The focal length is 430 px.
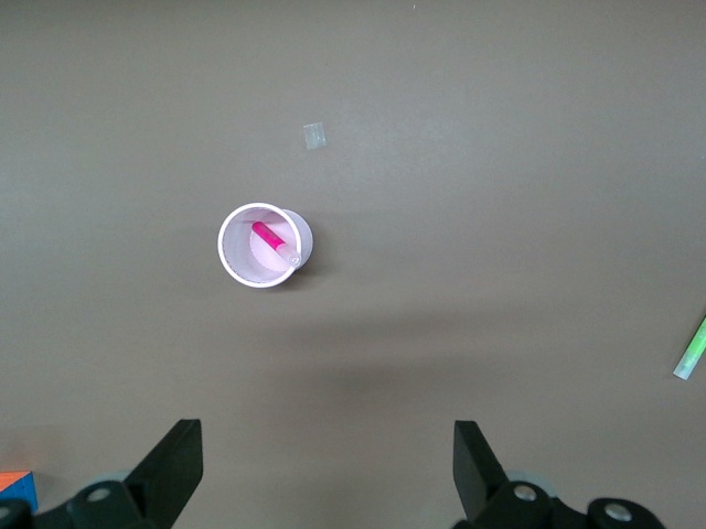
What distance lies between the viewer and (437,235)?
531 millimetres

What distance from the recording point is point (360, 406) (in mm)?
567

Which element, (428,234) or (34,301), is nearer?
(428,234)

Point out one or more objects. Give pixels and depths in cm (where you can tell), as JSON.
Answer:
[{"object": "pale pink cup", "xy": [245, 262], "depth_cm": 51.0}, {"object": "pink marker", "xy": [273, 239], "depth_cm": 48.4}, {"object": "lime-green pen", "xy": [692, 352]}]

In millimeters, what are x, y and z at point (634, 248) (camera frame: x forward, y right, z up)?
(513, 337, 25)

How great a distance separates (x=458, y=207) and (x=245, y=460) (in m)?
0.445

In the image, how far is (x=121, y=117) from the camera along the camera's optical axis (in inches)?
21.49

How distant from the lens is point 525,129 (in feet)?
1.666

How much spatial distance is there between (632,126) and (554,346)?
27.9 cm

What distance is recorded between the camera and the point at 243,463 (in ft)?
1.937

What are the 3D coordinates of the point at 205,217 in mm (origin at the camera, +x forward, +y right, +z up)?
(553, -195, 67)

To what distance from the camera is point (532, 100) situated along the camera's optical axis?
1.651ft

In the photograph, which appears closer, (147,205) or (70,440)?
(147,205)

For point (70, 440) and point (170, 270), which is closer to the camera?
point (170, 270)

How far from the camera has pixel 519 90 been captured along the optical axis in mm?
503

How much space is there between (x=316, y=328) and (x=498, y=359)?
0.237 m

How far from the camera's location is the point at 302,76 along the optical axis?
522mm

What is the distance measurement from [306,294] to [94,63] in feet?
1.314
